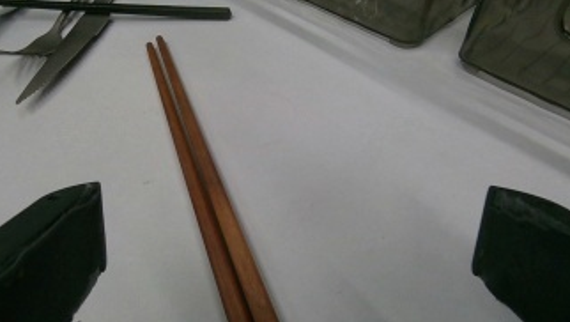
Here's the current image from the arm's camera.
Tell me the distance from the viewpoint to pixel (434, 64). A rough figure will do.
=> 21 centimetres
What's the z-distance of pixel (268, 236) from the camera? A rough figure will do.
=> 15 centimetres
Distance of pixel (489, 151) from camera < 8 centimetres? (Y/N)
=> N
